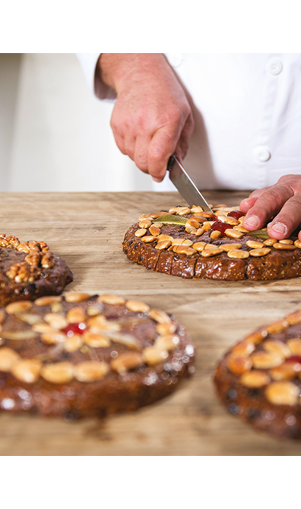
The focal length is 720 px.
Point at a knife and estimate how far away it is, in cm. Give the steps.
Location: (185, 184)
Opposite edges: (169, 159), (210, 211)
Span in the image = √((210 − 169)² + (211 − 159)²) = 66 px
Actual span ≈ 9.1 cm
Distance from the camera = focal length × actual span ÷ span in the image = 720 × 9.1 ÷ 66 = 99.3 cm
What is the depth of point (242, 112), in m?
1.080
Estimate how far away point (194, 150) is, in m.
1.131
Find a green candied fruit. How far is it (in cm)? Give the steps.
Location: (171, 219)
Opposite edges: (155, 219), (186, 220)
Span in the image = √((186 − 155)² + (220 − 219)²) = 31 px
Actual span ≈ 3.9 cm
Distance from the camera = focal length × actual span ÷ span in the image = 720 × 3.9 ÷ 31 = 90.6 cm
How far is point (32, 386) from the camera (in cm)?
62.7
